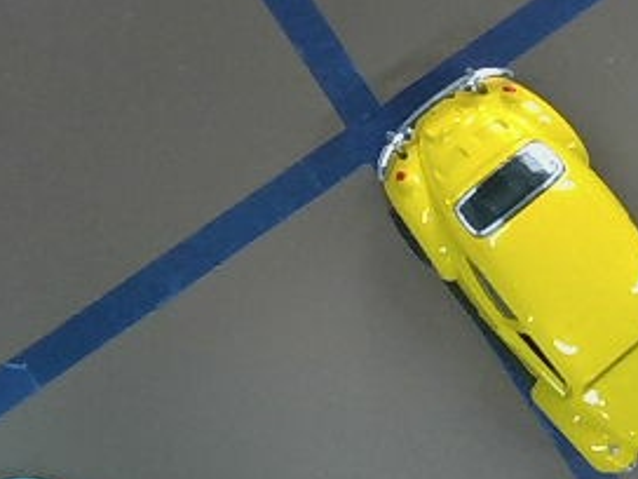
How far is pixel column 306, row 250 from where the picture was taken?
=> Approximately 0.271 m.
What's the depth to pixel column 73, row 416?
=> Maybe 0.272 m.
What's the range from the camera to pixel column 66, row 156?
=> Approximately 0.260 m.
what is distance of pixel column 263, row 423 to the camera
=> Depth: 0.278 m.
depth from camera for pixel column 550, row 179
=> Maybe 0.241 m.
I want to know how far pixel column 118, row 250 is from the camera.
=> Depth: 0.265 m.
For this image, determine the depth of pixel column 376, row 224.
=> That's 0.272 m.
Please determine how far apart pixel column 550, row 179 and pixel column 66, row 156 are.
=> Just about 0.112 m.
